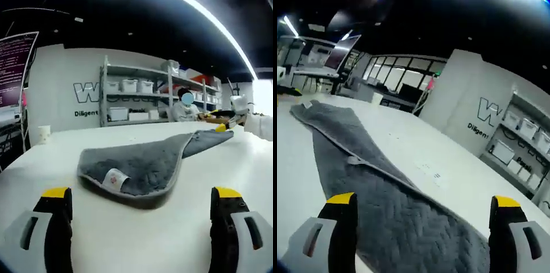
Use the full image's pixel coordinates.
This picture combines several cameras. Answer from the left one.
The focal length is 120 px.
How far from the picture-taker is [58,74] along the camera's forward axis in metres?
1.971

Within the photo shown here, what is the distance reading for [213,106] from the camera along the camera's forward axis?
4393 mm

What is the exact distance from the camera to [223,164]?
221 millimetres

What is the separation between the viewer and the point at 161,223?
10.4 cm

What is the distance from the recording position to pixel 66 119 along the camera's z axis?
2.286 meters

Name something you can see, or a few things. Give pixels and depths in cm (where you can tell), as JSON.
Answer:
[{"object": "tabletop stand metal shelves", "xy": [132, 94]}, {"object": "white tabletop", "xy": [24, 170]}, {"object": "grey quilted towel", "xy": [138, 164], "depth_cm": 23.3}, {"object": "small white care label", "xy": [115, 179], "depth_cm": 16.6}]

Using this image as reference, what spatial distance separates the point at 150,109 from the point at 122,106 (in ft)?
2.594

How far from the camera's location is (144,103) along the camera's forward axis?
3066 millimetres

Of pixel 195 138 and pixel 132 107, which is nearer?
pixel 195 138

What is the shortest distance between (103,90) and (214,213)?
219.1 centimetres

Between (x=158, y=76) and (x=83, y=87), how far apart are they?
1.853m

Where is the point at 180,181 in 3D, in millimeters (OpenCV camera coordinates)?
(74, 77, 186)

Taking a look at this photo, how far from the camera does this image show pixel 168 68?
96.38 inches

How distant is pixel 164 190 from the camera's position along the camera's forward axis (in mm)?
154

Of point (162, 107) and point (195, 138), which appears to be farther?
point (162, 107)

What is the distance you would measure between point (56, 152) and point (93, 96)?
2.434 m

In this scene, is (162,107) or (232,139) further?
(162,107)

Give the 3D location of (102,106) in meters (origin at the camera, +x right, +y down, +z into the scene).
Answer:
(-0.755, -0.663, 2.510)
